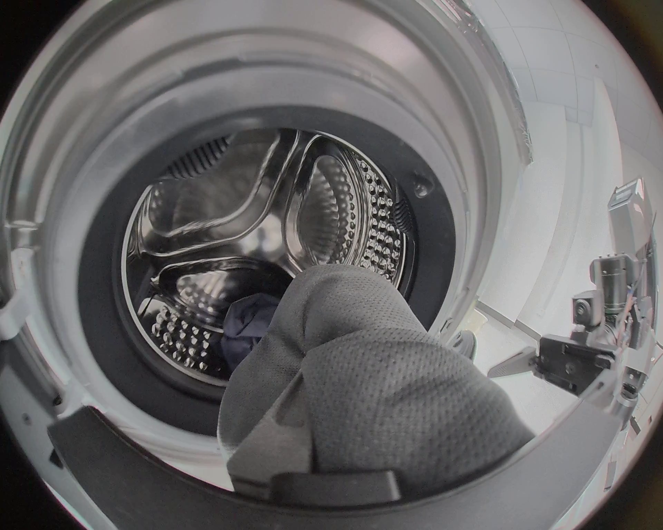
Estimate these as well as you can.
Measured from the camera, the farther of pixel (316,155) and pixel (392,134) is pixel (316,155).
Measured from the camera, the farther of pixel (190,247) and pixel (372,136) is pixel (190,247).
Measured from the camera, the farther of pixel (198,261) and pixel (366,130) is pixel (198,261).
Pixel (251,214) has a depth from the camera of 302 mm.
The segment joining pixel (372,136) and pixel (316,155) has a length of 303 mm.
